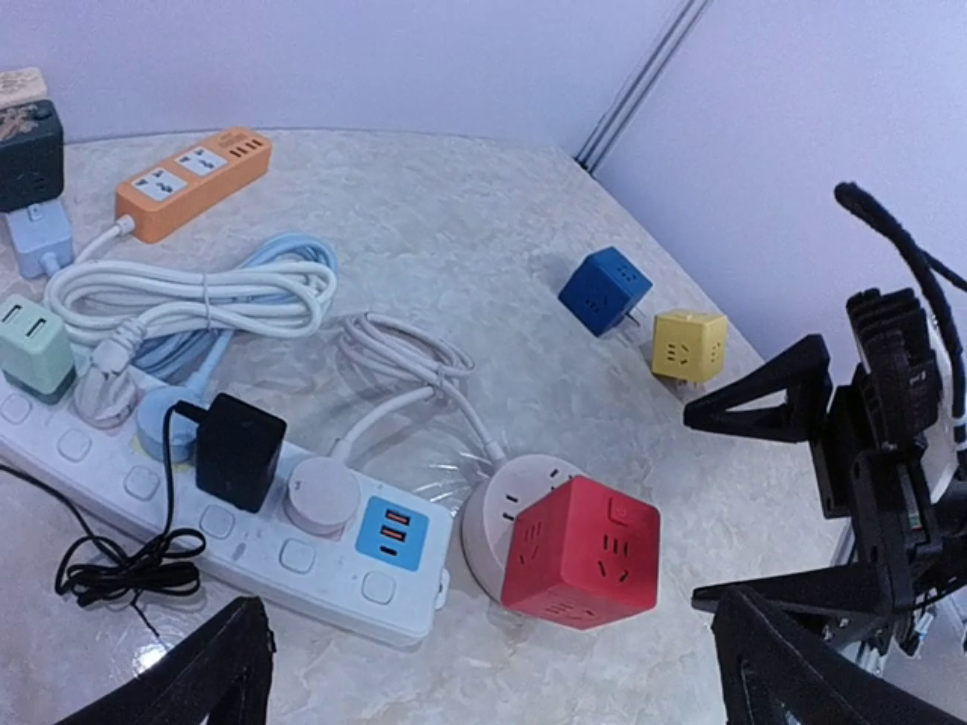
1. Give the two-axis move, ignoring depth, that centers the gripper on the socket at (162, 197). (Unit: centimetres)
left: 23.7 centimeters, up: 5.2 centimeters
2. You're trying to reach the blue block at (606, 287). Move left or right?
right
3. The black plug at (239, 437) closer than 20 centimeters to the fingertips? Return a boolean.
true
